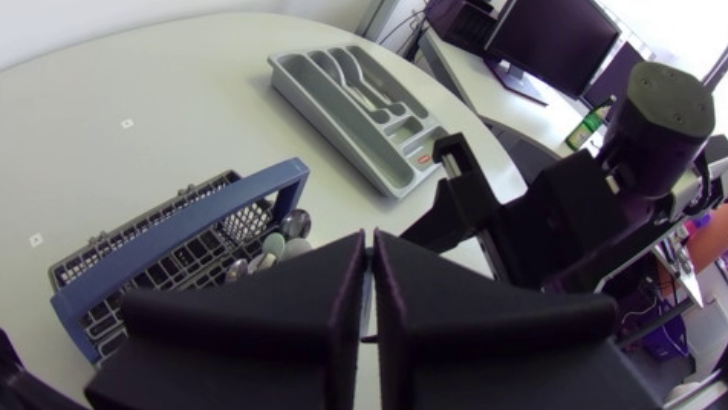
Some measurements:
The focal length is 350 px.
camera range to the grey plastic drawer tray at (351, 109)	632 mm
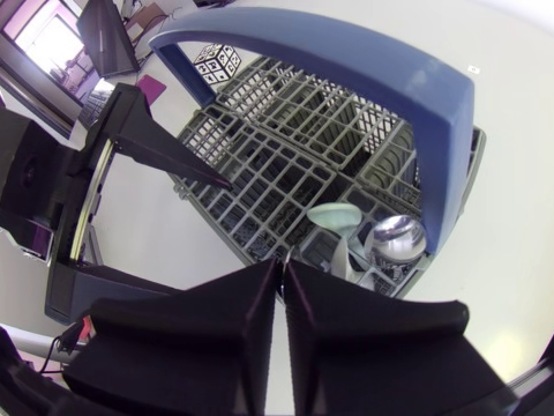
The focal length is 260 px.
camera range to the metal spoon bowl at (397, 236)	107 mm
